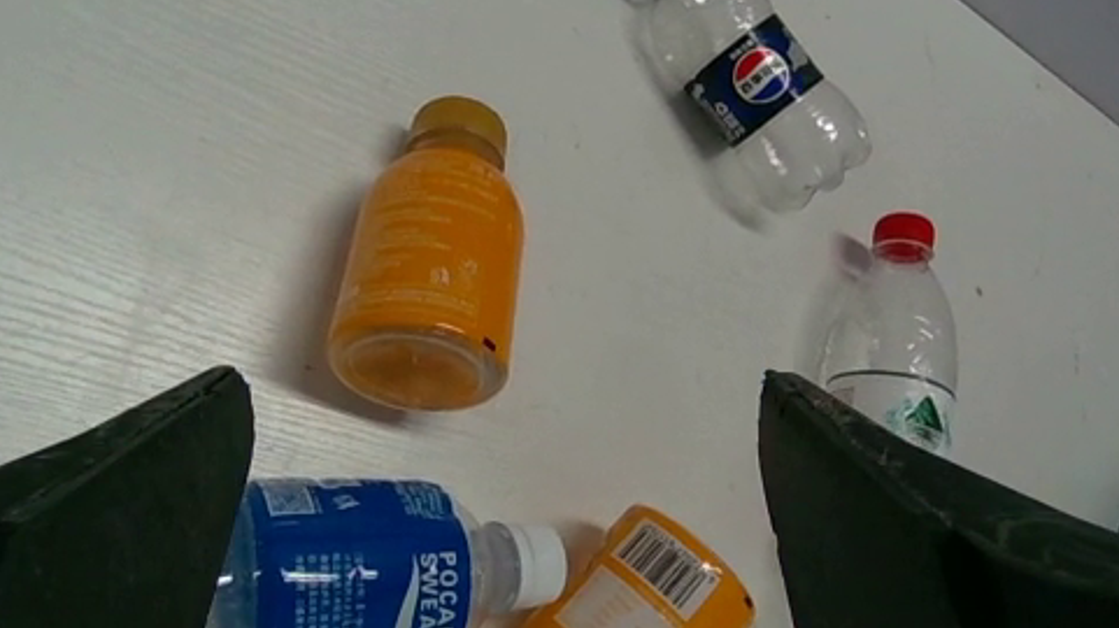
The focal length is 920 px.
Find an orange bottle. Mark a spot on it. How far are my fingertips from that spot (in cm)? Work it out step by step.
Where the fingertips would meet: pixel (500, 390), depth ≈ 14.9 cm
Orange bottle: pixel (424, 312), depth ≈ 29.4 cm
Ahead = object depth - fingertip depth = 29.4 - 14.9 = 14.5 cm
Right of the fingertips ≈ -3.0 cm
Down from the fingertips ≈ -0.9 cm
Total distance = sqrt(ahead^2 + right^2 + down^2) = sqrt(14.5^2 + (-3.0)^2 + (-0.9)^2) = 14.8 cm
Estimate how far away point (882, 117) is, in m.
0.568
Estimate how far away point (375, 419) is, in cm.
35.3
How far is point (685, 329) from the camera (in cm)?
44.5
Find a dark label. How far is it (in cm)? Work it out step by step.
Position in the image: (766, 70)
Edges: (709, 115), (798, 44)
Apparent span = sqrt((798 - 709)^2 + (115 - 44)^2) = 114 px
Physical span ≈ 5.4 cm
Distance = focal length * physical span / apparent span = 920 * 5.4 / 114 = 43.6 cm
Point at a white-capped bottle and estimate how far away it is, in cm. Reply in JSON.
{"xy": [352, 580], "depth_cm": 27.1}
